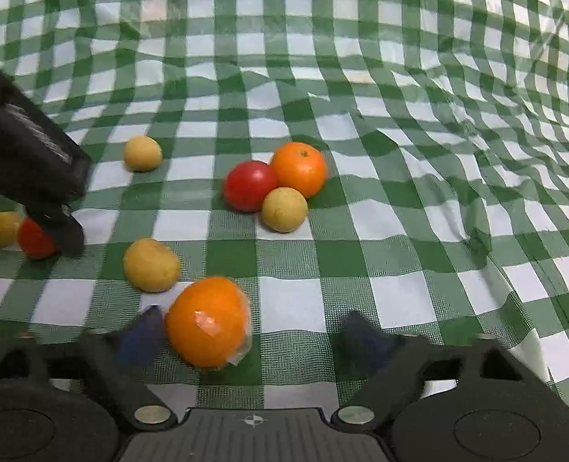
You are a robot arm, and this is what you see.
- the point at (218, 129) depth: 11 inches
- distance camera to the point at (539, 221): 9 inches
- distance camera to the point at (87, 318): 6 inches
- d(the point at (514, 273), the point at (362, 147)): 6 inches
- distance camera to the point at (514, 273): 7 inches
- the point at (380, 127) camera distance: 12 inches
